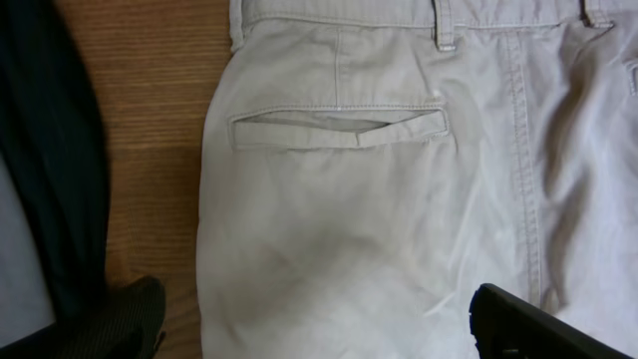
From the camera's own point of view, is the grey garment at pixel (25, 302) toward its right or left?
left
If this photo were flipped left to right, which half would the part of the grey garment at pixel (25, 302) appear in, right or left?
right
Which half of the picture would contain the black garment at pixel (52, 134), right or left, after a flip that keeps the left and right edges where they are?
left
